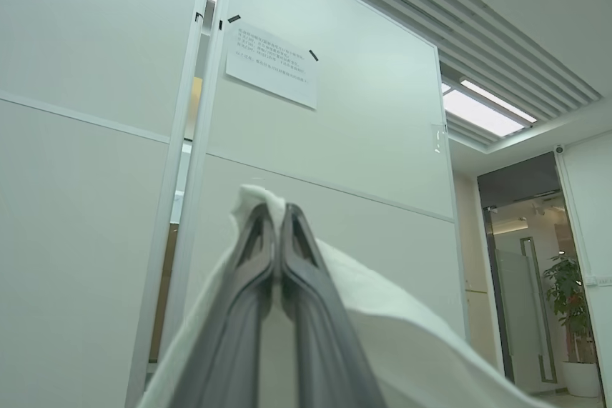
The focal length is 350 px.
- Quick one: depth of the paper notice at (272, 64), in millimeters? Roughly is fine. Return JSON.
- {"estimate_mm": 1031}
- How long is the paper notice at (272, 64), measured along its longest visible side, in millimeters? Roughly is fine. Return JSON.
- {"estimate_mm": 311}
